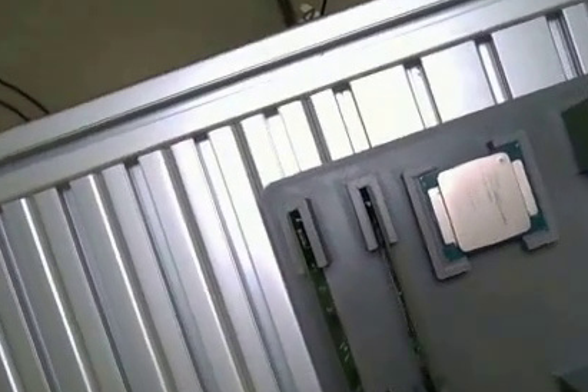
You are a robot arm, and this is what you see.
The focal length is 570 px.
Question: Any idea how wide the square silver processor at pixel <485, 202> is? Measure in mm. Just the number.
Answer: 37

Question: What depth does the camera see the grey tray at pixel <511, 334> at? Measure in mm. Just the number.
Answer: 291

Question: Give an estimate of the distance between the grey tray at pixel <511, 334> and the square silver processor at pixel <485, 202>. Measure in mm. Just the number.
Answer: 70

